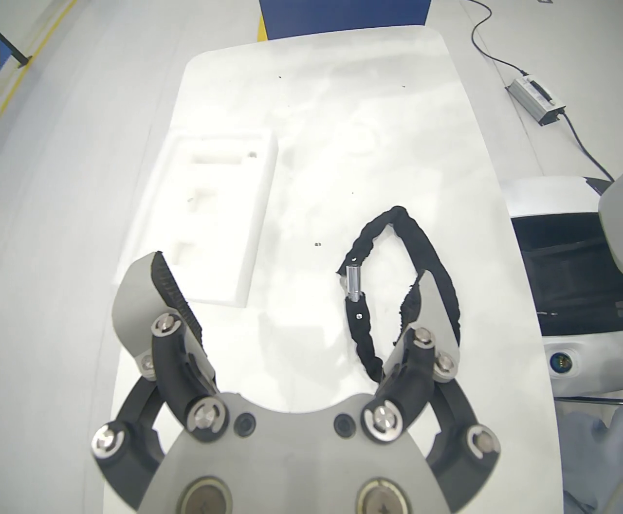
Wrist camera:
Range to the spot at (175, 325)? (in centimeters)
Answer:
Approximately 8.2cm
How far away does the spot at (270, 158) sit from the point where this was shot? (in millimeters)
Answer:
Approximately 392mm
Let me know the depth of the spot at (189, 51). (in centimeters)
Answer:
Approximately 152.6cm
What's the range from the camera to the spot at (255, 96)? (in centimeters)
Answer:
Approximately 47.8cm
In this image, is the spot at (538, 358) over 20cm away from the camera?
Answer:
Yes
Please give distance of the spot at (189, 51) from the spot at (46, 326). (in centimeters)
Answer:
Approximately 189.5cm
